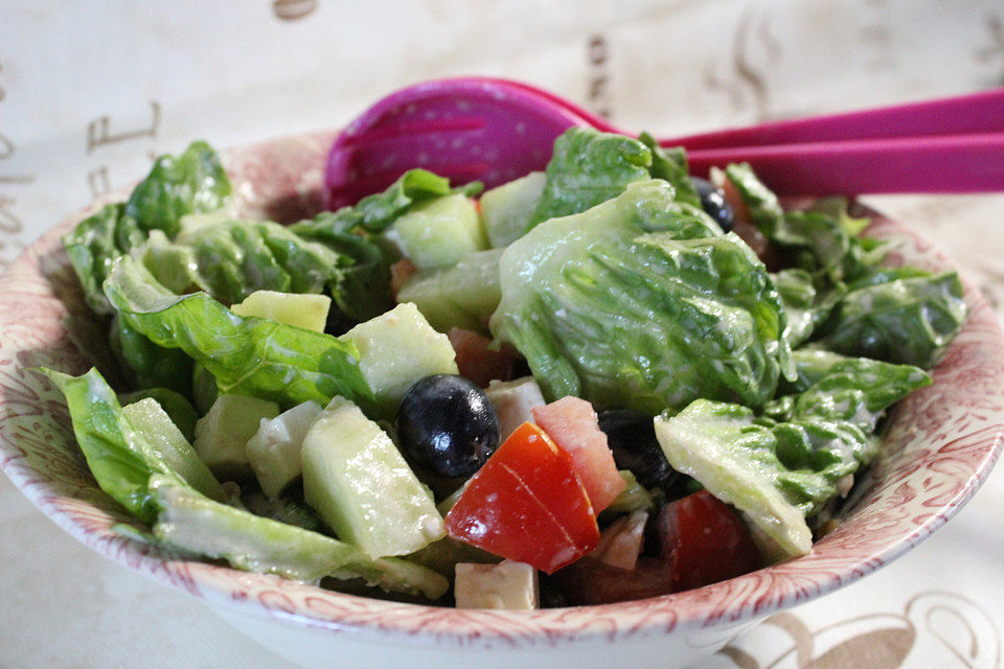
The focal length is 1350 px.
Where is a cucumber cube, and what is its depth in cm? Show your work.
Pixel: (365, 485)
Edges: (315, 420), (415, 550)
Size in pixels = √((415 − 315)² + (550 − 420)²) = 164 px
Real size ≈ 3.0 cm
Distance = focal length × real size ÷ size in pixels = 1350 × 3.0 ÷ 164 = 24.7 cm
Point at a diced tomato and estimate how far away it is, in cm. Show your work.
Pixel: (526, 505)
Edges: (474, 475), (597, 543)
Size in pixels = √((597 − 474)² + (543 − 475)²) = 141 px
Real size ≈ 2.6 cm
Distance = focal length × real size ÷ size in pixels = 1350 × 2.6 ÷ 141 = 24.9 cm
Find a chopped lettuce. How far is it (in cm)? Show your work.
Pixel: (209, 516)
Edges: (46, 372), (435, 598)
Size in pixels = √((435 − 46)² + (598 − 372)²) = 450 px
Real size ≈ 8.0 cm
Distance = focal length × real size ÷ size in pixels = 1350 × 8.0 ÷ 450 = 24.0 cm
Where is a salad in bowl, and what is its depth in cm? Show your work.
Pixel: (495, 378)
Edges: (55, 378), (940, 353)
Size in pixels = √((940 − 55)² + (378 − 353)²) = 885 px
Real size ≈ 17.9 cm
Distance = focal length × real size ÷ size in pixels = 1350 × 17.9 ÷ 885 = 27.3 cm
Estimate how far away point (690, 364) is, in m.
0.27
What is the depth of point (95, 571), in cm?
30.5
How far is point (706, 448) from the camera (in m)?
0.26
